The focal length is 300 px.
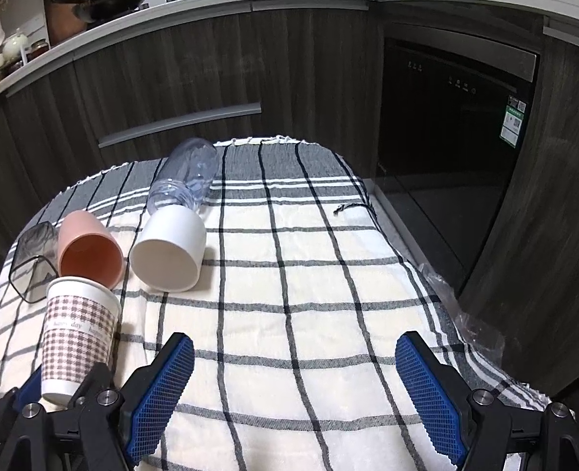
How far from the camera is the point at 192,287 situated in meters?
0.277

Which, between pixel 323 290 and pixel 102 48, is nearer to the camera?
pixel 323 290

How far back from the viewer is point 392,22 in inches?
26.70

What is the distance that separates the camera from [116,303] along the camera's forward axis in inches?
8.46

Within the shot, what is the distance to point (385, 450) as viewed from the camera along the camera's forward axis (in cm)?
14.5

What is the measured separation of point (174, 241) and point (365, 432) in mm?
205

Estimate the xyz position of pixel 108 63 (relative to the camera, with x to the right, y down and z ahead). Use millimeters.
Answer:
(-570, -554, 706)

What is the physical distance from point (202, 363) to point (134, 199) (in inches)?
12.05

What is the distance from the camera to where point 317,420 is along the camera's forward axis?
0.567 ft

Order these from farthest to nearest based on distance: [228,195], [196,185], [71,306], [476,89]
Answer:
[476,89], [228,195], [196,185], [71,306]

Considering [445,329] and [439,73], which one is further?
[439,73]

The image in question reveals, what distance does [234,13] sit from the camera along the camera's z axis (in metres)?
0.698

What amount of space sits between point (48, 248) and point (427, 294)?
17.74 inches

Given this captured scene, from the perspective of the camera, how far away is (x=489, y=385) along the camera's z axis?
0.169m

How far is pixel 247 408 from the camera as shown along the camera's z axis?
0.183m

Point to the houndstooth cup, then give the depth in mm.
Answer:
(79,335), 170 mm

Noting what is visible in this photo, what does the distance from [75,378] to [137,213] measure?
0.902 ft

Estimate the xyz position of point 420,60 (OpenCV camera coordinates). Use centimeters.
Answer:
(32.6, -44.8, 61.4)
